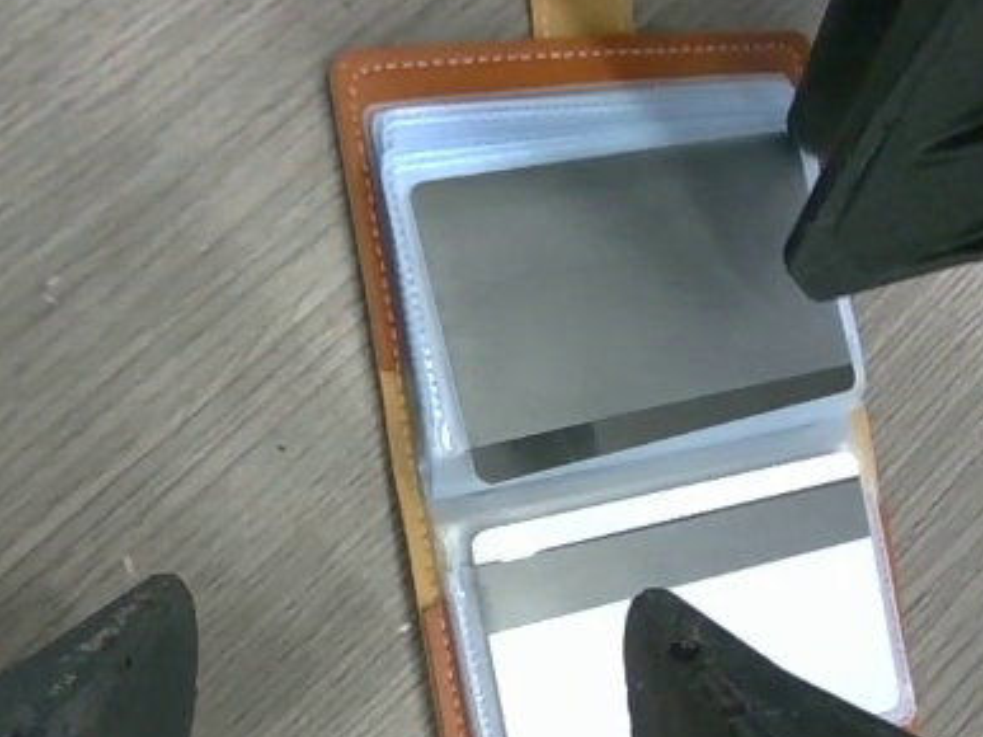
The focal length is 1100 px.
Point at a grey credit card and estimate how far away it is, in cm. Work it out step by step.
Pixel: (628, 321)
Endpoints: (600, 157), (668, 436)
Apparent size = √((668 - 600)² + (436 - 157)²) = 287 px
Actual size ≈ 5.3 cm
Depth = focal length · actual size / apparent size = 1100 · 5.3 / 287 = 20.3 cm
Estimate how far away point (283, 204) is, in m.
0.20
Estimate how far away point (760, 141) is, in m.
0.21
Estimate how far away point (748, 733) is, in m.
0.09
